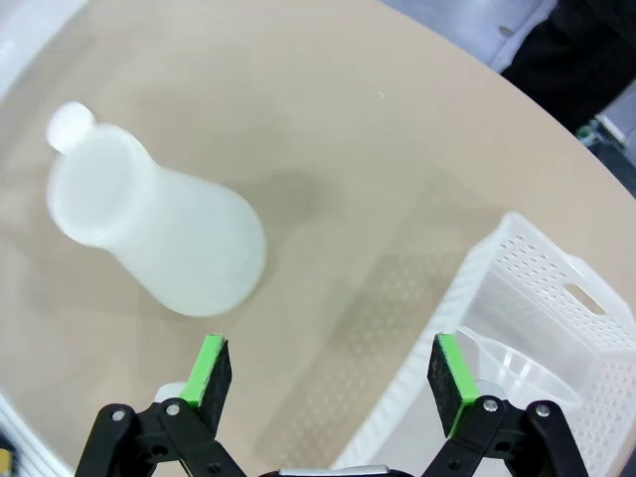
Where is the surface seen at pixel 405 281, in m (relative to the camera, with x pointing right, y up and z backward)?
(0.069, -0.032, -0.286)

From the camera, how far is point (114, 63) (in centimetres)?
31.4

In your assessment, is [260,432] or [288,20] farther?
[288,20]

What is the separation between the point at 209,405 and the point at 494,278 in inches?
10.40

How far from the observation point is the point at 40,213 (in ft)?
0.936

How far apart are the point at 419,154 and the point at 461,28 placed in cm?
154.6

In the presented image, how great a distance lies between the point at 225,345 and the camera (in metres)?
0.126

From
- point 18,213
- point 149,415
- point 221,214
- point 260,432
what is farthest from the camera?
point 18,213

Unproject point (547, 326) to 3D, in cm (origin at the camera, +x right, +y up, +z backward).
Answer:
(21.0, -7.9, -28.3)

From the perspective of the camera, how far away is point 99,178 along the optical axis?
120mm

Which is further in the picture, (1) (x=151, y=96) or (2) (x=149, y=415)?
(1) (x=151, y=96)

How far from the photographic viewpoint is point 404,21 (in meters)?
0.336

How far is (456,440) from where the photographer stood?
7.8cm

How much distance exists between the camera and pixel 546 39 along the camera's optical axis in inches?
26.02

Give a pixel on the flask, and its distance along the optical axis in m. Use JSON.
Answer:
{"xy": [160, 234], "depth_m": 0.148}

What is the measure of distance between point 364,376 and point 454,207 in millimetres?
163

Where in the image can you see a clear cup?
[517, 371]

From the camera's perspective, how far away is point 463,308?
212 mm

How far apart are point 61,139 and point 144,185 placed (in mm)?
274
